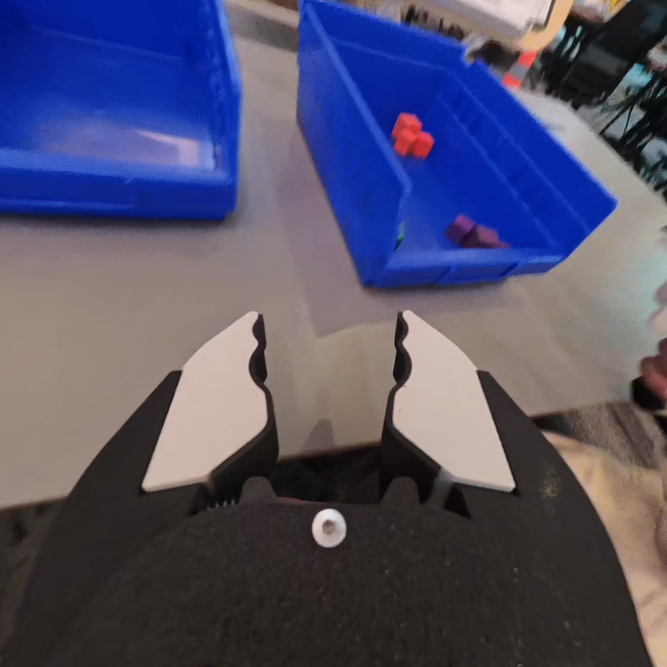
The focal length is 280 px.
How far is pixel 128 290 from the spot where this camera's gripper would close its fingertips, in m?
0.146

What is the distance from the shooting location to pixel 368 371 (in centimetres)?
21.1

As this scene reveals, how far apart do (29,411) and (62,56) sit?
1.184ft

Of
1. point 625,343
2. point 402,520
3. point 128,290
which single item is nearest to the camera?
point 402,520

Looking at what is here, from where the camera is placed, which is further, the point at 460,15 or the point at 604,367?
the point at 460,15

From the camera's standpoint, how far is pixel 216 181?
19.0cm

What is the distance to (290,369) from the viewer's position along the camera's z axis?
0.639 feet

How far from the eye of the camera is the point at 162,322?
18.5 cm

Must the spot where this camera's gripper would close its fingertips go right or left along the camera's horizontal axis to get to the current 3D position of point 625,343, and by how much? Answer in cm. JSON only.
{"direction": "right", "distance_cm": 33.1}

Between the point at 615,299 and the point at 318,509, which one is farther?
the point at 615,299

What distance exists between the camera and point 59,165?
0.525ft

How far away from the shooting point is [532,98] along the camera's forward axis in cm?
68.9

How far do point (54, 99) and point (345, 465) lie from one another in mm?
397

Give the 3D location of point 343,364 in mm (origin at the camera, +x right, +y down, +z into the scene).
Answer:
(7, 23, 208)

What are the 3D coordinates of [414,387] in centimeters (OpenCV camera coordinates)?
(2.4, 1.6, 8.3)

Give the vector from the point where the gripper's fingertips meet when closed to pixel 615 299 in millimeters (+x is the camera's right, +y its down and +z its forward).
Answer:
(358, -33, 211)

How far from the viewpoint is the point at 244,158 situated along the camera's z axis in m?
0.286

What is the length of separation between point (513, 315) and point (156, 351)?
0.317 meters

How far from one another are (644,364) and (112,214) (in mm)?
443

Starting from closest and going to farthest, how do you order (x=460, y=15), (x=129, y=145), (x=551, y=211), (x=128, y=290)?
(x=128, y=290), (x=129, y=145), (x=551, y=211), (x=460, y=15)

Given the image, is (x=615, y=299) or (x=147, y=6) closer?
(x=147, y=6)

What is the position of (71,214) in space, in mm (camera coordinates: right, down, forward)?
(-190, -86, 203)

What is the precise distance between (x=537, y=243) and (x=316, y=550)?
1.126 feet

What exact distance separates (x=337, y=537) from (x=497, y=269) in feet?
0.860

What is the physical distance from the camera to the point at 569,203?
261mm

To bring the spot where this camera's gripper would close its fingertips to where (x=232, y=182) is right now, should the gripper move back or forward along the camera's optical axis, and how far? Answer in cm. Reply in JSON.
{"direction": "forward", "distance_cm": 5.0}

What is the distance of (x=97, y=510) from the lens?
0.055 meters
